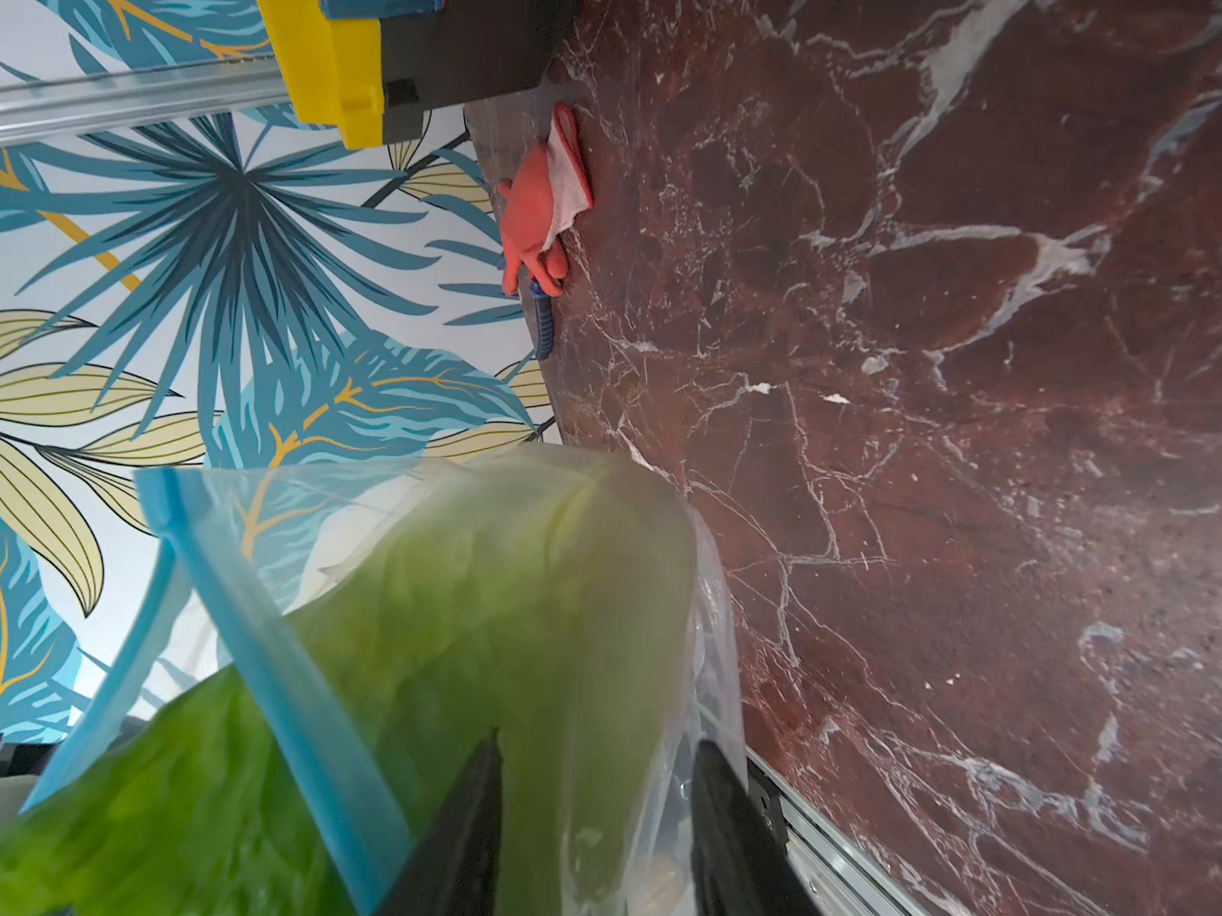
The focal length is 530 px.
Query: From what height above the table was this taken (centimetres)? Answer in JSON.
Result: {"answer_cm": 19.0}
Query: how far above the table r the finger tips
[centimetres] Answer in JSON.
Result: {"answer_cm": 17.8}
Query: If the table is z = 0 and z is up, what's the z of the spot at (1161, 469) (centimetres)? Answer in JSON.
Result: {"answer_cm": 0.0}
